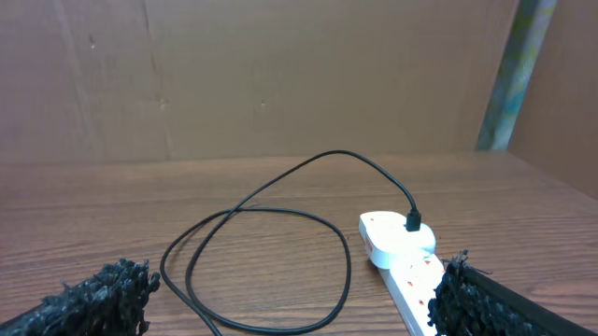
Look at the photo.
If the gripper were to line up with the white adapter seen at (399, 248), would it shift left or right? Right
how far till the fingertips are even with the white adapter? 17 centimeters
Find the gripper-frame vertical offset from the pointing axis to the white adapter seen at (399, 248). Down 13 centimeters
